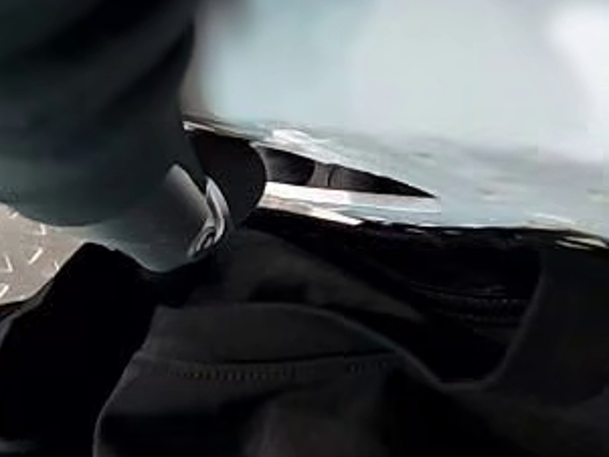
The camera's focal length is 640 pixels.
Q1. Would the surface at [326, 71] be more than 4.6 cm from the camera in this shot? (Y/N)
A1. Y

Q2. Next: the surface at [136, 108] or the surface at [179, 377], which is closer to the camera?
A2. The closer one is the surface at [136, 108].

Q3. If I'm looking through this camera, how far away is the surface at [239, 269]?
A3. About 16.9 cm.

Q4. Is the camera closer to the surface at [94, 199] than to the surface at [433, 237]? (Y/N)
A4. Y

Q5. How much distance separates the camera from the surface at [332, 114]?
A5. 6.3 cm from the camera.

